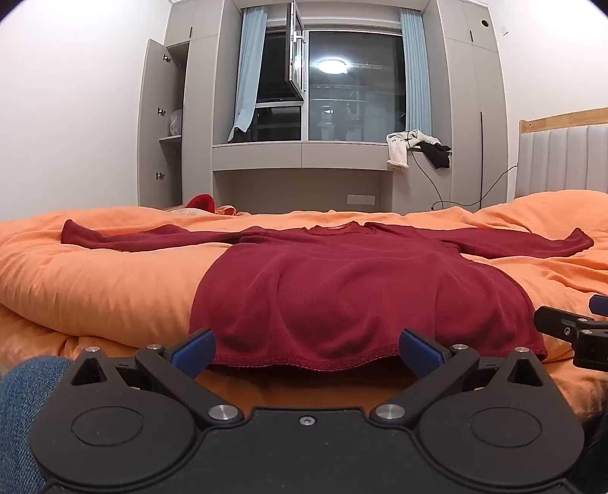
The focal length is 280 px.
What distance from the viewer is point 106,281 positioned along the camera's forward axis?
27.3 cm

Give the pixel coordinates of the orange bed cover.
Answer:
[95, 285]

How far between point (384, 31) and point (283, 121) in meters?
1.566

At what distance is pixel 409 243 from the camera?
55.4 cm

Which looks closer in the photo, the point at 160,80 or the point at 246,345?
the point at 246,345

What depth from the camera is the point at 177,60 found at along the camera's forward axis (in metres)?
2.078

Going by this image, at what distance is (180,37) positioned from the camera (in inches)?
72.07

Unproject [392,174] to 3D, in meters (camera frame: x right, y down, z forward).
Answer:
(0.636, -0.675, 2.081)

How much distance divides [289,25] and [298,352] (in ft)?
8.846

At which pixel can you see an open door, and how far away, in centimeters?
[156,125], 205.9 centimeters

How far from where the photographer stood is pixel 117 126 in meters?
1.621

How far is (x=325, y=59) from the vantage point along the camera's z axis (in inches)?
100.80

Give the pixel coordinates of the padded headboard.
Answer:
(562, 163)

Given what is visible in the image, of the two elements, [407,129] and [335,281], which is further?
[407,129]

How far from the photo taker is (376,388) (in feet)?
0.870

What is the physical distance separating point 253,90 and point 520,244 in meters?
2.611

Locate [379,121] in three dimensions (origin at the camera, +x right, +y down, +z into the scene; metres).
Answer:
(0.737, -1.517, 2.753)

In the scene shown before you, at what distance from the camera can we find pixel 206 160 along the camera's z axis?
215.2 centimetres

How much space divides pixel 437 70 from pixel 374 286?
266.7 centimetres

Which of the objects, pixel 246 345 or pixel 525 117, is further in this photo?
pixel 525 117

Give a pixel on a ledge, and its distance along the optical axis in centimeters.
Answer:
[355,155], 205.6 centimeters
